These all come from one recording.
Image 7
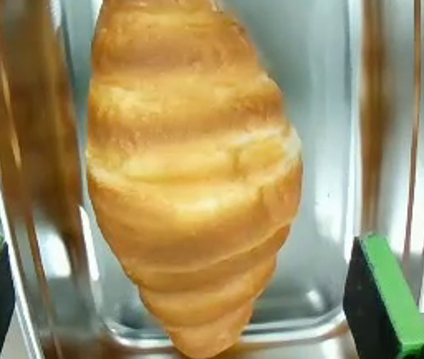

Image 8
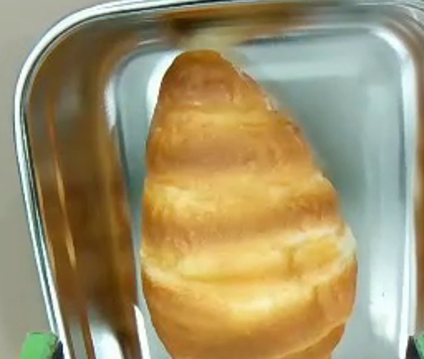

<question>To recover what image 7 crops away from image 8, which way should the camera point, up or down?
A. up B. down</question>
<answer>A.</answer>
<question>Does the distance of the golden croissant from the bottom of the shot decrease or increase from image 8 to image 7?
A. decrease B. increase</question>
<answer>B.</answer>
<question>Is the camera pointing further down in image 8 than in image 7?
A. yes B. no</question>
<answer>B.</answer>
